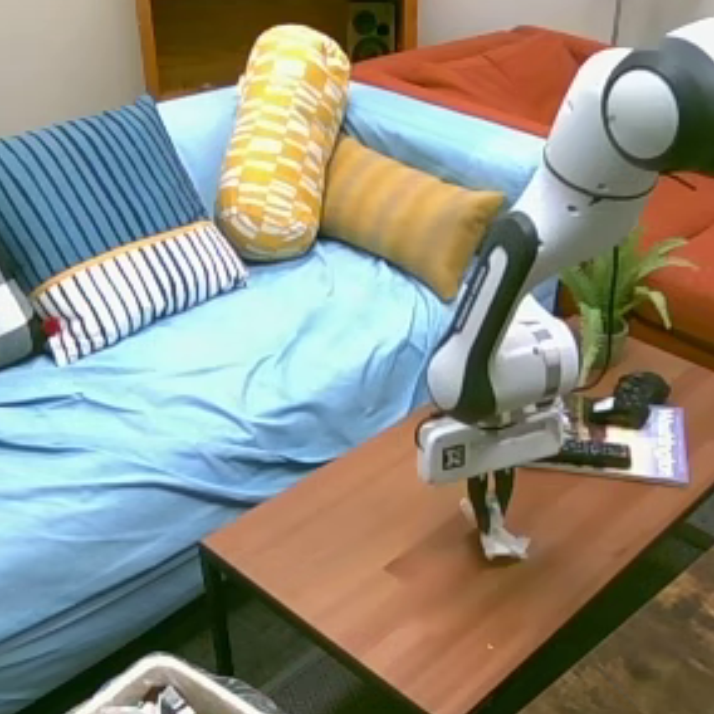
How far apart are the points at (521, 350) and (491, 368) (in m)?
0.058
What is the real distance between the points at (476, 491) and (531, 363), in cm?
25.3
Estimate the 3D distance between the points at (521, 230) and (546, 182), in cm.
5.0
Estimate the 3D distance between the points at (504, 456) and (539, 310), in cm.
21.7
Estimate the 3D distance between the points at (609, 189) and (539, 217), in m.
0.070
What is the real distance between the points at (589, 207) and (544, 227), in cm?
4.7
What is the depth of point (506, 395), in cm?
107.0
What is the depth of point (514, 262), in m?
0.970
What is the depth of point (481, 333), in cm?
102.6
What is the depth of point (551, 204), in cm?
94.8
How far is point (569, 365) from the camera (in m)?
1.105
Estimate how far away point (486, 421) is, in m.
1.076
